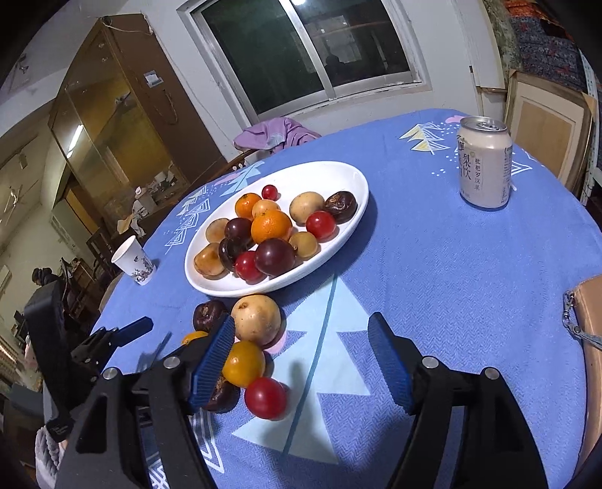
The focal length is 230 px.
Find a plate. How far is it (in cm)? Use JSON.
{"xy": [323, 177], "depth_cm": 33.1}
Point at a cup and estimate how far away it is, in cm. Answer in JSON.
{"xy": [130, 257], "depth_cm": 35.0}
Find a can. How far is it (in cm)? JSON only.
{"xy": [484, 138], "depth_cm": 14.5}
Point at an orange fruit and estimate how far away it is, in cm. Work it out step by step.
Location: (272, 223)
Edge pixels: (251, 228), (291, 223)
Size in pixels = √((291 − 251)² + (228 − 223)²) = 40 px
Physical size ≈ 4.6 cm
Distance = focal length × physical size ÷ size in pixels = 230 × 4.6 ÷ 40 = 26.4 cm
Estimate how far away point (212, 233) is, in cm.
29.9
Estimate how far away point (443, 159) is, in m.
0.284
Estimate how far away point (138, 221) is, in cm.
123.9
